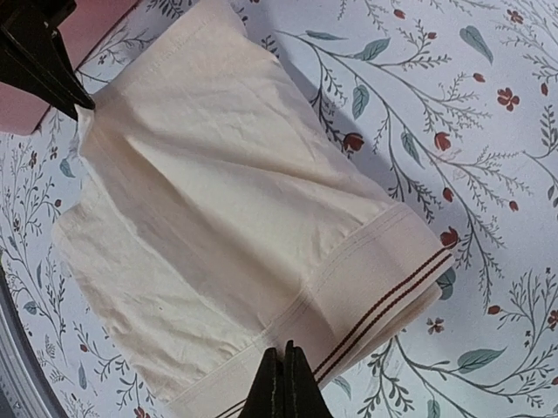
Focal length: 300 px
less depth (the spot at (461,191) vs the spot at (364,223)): spot at (364,223)
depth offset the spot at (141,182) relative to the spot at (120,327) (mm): -33
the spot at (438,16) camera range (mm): 158
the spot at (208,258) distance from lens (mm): 142
